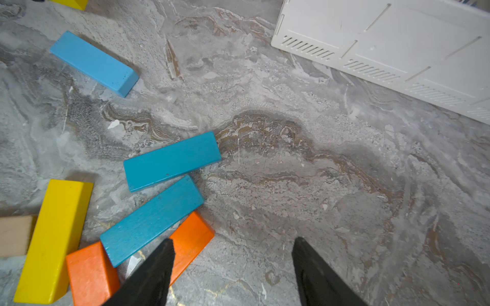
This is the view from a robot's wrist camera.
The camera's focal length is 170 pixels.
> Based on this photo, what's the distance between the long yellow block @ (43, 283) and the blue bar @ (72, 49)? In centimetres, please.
about 21.0 cm
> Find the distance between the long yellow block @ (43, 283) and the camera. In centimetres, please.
about 14.3 cm
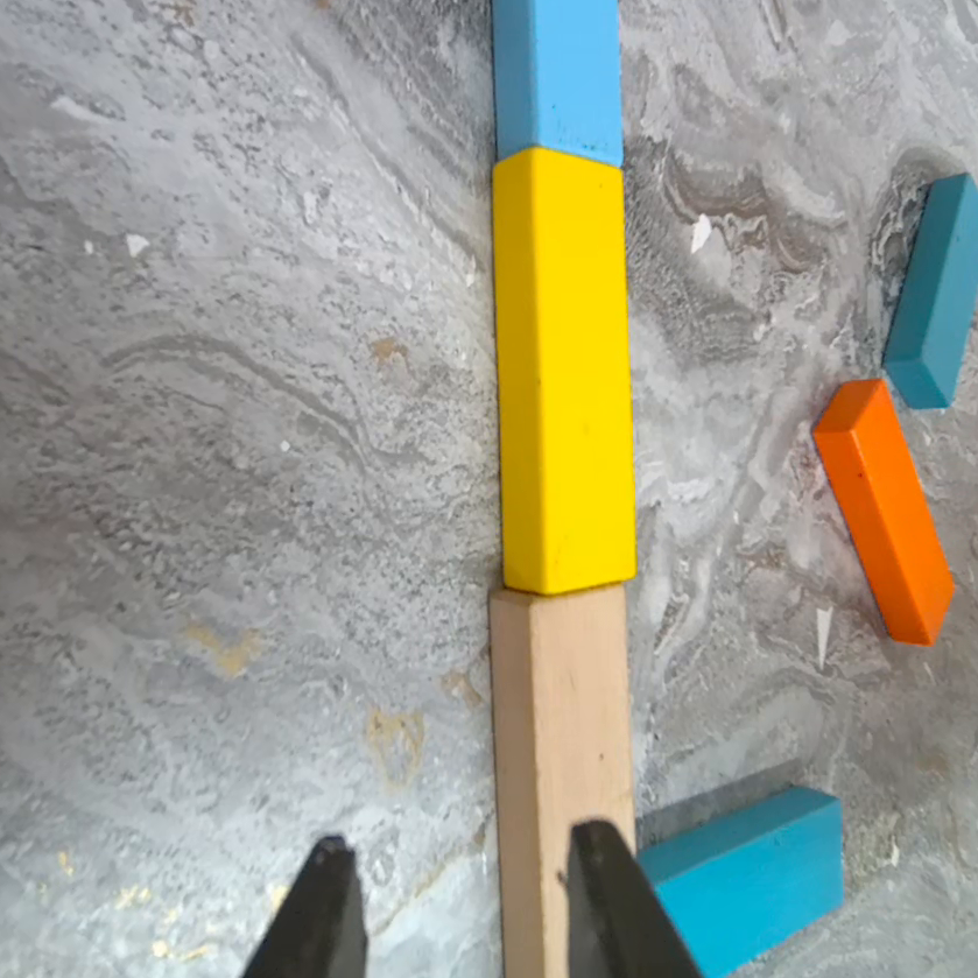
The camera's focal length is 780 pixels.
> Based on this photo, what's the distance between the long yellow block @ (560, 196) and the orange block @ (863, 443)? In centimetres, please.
about 14.4 cm
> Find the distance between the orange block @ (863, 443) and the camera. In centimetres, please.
about 25.1 cm
